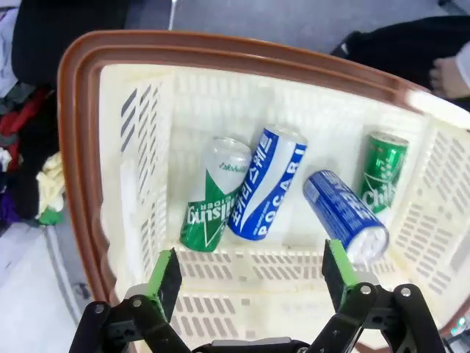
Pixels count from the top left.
If I drew a straight line from the green can @ (213, 198) to the blue can @ (266, 183), how long would it be?
0.067 m
